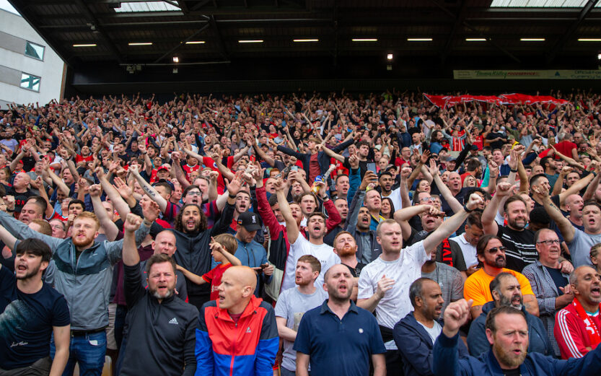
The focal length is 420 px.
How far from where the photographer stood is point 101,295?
387 centimetres

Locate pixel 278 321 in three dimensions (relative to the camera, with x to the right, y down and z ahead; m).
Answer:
(-0.20, 1.22, 3.89)

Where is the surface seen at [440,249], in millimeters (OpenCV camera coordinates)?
(1500, 654, 4475)

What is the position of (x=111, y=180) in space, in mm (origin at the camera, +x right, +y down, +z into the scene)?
(-2491, -99, 5579)

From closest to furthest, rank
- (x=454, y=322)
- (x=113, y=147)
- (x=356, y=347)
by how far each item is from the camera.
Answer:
(x=454, y=322)
(x=356, y=347)
(x=113, y=147)

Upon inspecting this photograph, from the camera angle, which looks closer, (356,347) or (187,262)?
(356,347)

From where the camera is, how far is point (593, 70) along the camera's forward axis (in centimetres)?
2012

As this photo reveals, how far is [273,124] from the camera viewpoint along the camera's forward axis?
14.8 metres

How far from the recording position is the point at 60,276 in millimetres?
3894

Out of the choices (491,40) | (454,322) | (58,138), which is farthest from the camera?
(491,40)

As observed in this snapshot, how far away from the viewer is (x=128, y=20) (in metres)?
18.3

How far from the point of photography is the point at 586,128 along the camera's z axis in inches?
507

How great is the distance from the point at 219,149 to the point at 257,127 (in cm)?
654

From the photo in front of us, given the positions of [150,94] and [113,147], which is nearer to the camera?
[113,147]

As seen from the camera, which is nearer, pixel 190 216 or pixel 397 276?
pixel 397 276

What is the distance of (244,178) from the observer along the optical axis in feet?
17.1

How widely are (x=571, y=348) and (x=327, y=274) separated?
197 centimetres

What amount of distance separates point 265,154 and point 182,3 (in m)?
9.55

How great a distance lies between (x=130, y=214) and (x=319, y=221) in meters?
2.06

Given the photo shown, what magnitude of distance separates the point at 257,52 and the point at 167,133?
9.42 m

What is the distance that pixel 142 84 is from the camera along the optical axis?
69.9 ft

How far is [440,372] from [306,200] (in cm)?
322

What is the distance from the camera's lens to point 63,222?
5.35 meters
